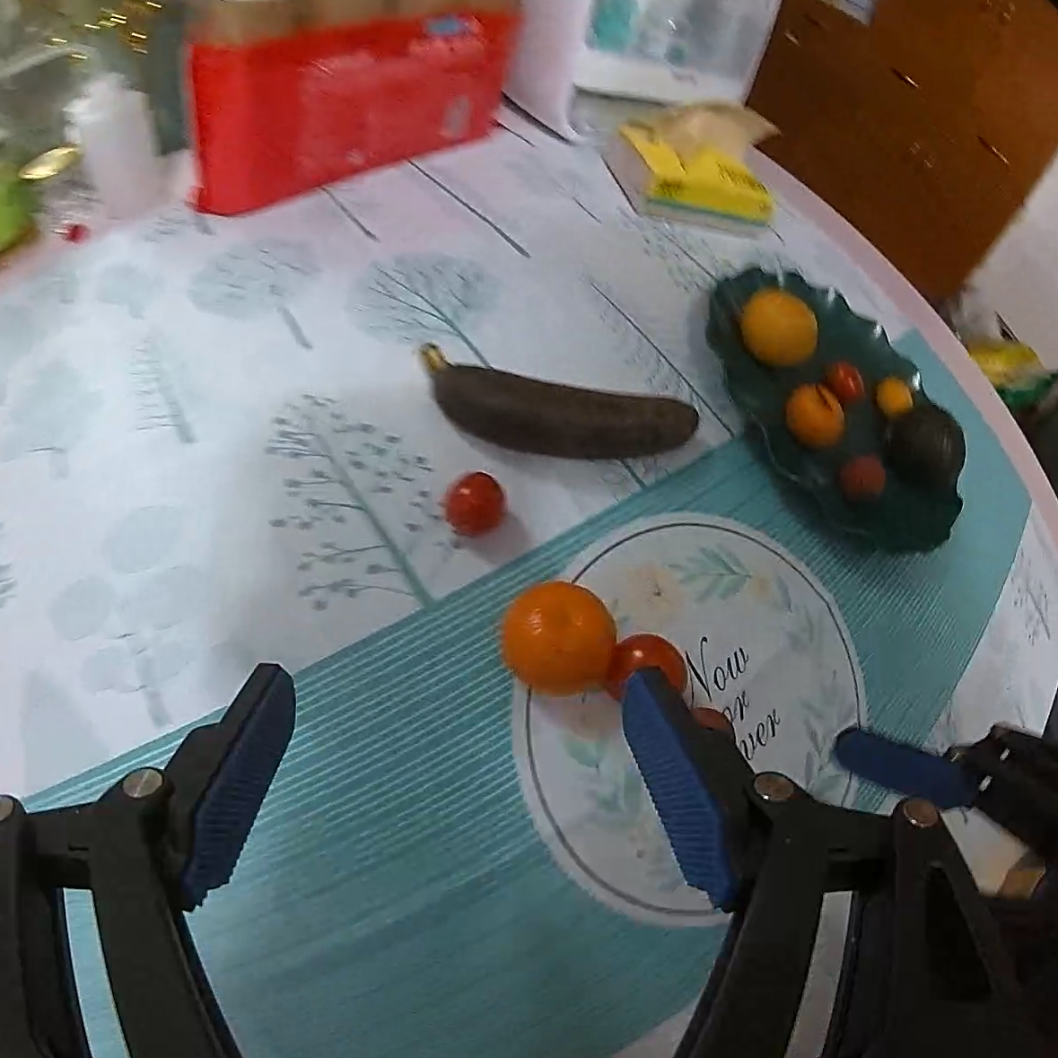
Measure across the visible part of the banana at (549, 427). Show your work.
True span ≈ 3.5 cm
Endpoints: (544, 455), (559, 383)
Apparent span = sqrt((559 - 544)^2 + (455 - 383)^2) = 74 px
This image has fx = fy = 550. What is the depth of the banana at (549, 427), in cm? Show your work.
Distance from the camera = focal length * true span / apparent span = 550 * 3.5 / 74 = 26.0 cm
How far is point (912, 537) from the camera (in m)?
0.253
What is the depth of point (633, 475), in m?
0.271
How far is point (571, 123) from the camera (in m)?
0.408
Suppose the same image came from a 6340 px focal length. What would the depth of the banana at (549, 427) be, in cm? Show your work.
Distance from the camera = focal length * true span / apparent span = 6340 * 3.5 / 74 = 299.9 cm
